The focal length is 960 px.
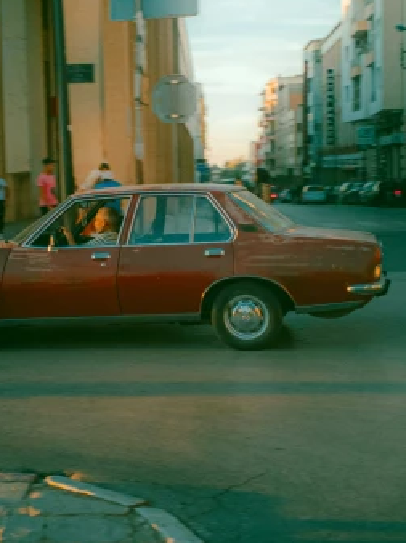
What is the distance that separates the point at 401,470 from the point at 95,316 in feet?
13.1

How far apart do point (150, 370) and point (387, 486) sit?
10.4 ft

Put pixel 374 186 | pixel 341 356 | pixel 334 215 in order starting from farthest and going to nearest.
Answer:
pixel 374 186, pixel 334 215, pixel 341 356

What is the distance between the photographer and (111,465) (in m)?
5.09

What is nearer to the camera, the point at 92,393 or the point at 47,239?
the point at 92,393

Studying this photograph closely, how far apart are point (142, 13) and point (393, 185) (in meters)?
36.8

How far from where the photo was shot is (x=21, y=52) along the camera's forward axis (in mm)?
36145

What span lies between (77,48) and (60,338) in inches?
453

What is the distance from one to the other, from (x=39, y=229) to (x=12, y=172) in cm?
2658

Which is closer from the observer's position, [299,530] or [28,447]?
[299,530]

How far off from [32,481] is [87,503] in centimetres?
47

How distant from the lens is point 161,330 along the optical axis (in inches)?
375

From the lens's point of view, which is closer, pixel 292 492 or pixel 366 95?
pixel 292 492

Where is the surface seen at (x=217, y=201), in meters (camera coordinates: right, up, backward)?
(0.12, 0.61, -8.38)

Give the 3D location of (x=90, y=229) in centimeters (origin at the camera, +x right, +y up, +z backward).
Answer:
(-99, 37, -844)

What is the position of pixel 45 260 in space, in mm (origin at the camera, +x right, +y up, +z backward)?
(-1366, 98, -8308)

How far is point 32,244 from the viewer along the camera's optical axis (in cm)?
840

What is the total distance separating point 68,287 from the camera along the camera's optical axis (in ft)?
27.3

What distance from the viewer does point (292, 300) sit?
8.21m

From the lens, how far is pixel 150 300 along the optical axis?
27.2 feet

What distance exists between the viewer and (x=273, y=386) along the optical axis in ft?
22.7

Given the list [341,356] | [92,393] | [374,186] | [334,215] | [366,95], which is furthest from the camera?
[366,95]

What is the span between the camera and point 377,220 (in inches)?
1236
